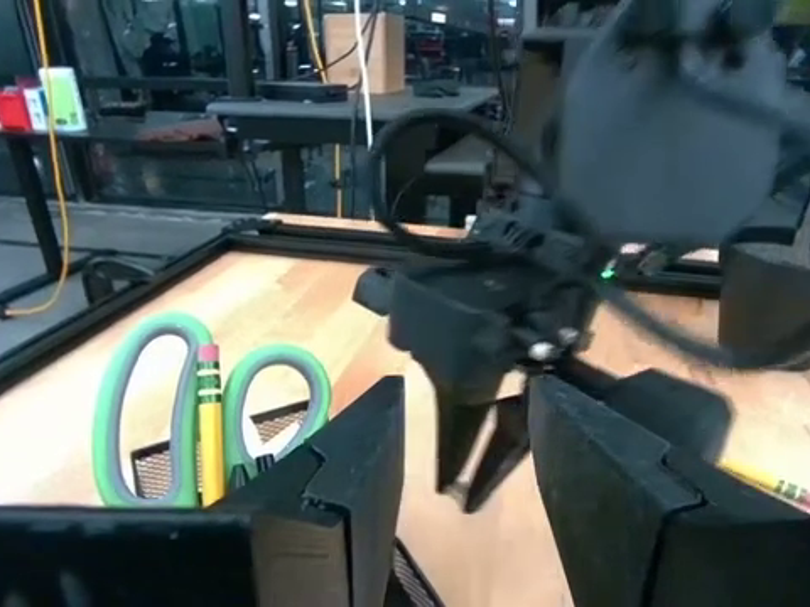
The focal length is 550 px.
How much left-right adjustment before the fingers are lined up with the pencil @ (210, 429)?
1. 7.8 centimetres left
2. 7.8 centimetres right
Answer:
1.
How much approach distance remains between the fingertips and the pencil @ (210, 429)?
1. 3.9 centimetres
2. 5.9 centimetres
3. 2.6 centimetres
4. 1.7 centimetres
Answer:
2.
